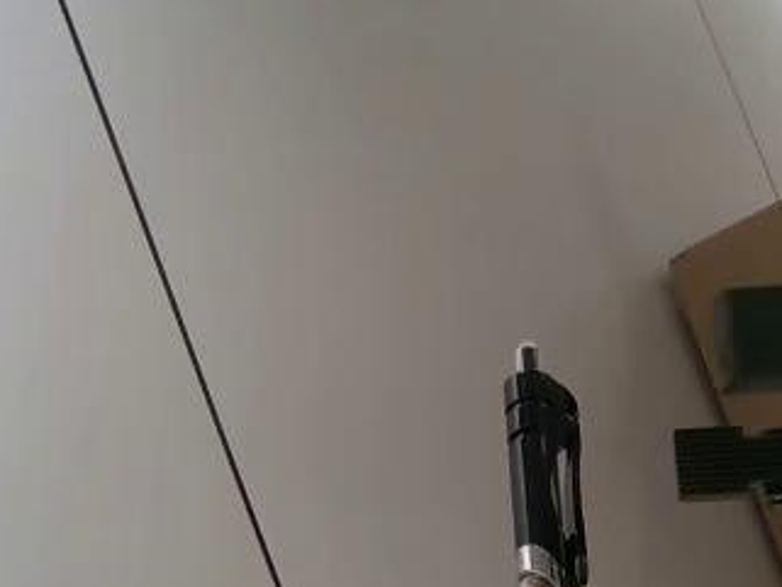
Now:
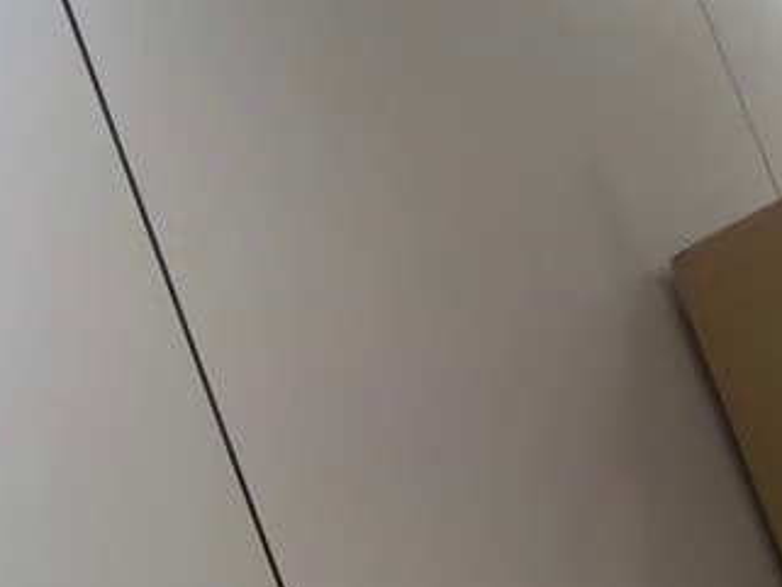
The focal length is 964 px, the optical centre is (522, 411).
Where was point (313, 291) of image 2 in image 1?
[312, 296]
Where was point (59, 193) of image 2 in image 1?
[57, 200]
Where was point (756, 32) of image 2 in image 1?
[755, 34]
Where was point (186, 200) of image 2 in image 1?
[185, 206]
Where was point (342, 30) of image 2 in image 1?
[341, 34]
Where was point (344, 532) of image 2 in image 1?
[344, 539]
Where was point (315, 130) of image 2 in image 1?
[314, 135]
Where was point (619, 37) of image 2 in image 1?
[619, 40]
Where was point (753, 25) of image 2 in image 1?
[752, 27]
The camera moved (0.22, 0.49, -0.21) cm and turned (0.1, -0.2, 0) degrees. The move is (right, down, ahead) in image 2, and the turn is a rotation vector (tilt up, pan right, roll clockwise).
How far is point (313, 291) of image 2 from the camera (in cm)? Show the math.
Same point in image 1: (312, 296)
Lens distortion: small
Without the rotation = (312, 296) rotated by (-0.1, 0.2, 0) degrees = (316, 298)
Disparity in y = 298 - 291 = 7 px, too small to triangulate
Estimated depth ≈ 65.8 cm
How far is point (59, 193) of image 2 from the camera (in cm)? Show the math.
Same point in image 1: (57, 200)
Lens distortion: small
Without the rotation = (57, 200) rotated by (-0.1, 0.2, 0) degrees = (61, 202)
Disparity in y = 202 - 193 = 9 px, too small to triangulate
Estimated depth ≈ 54.5 cm
